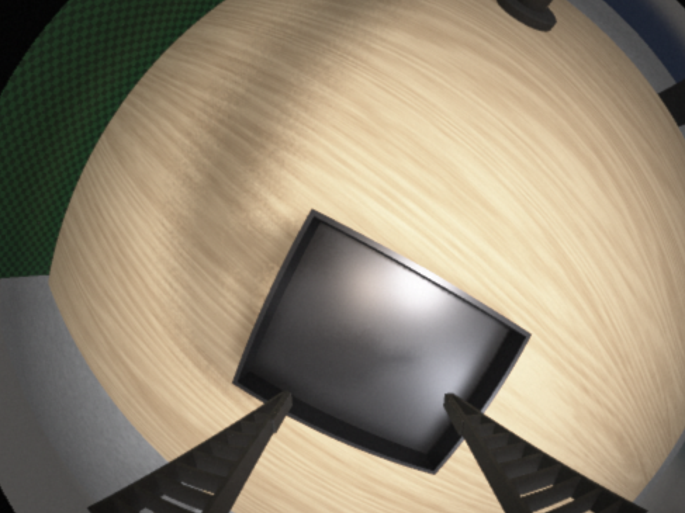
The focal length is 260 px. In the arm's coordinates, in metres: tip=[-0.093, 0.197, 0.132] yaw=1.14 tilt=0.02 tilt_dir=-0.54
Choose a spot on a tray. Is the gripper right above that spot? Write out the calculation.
Tray: pixel (374, 346)
Going straight down, the gripper lands at: (368, 356)
Gap right in the picture ≈ 0.005 m
Gap up in the picture ≈ 0.009 m
Picture right, in the arm's axes = (cos(yaw), sin(yaw)) = (cos(1.14), sin(1.14)) = (0.418, 0.909)
Picture up, in the arm's axes = (-sin(yaw), cos(yaw)) = (-0.909, 0.418)
Move = gap right × picture right + gap up × picture up = 0.005 × (0.418, 0.909) + 0.009 × (-0.909, 0.418) = (-0.006, 0.008) m
Goal = tip + move = (-0.093, 0.197) + (-0.006, 0.008) = (-0.099, 0.205) m
Length of the move = √((-0.006)² + 0.008²) = 0.010 m
Lined up (within 0.02 m)? 0.010 < 0.02, so yes
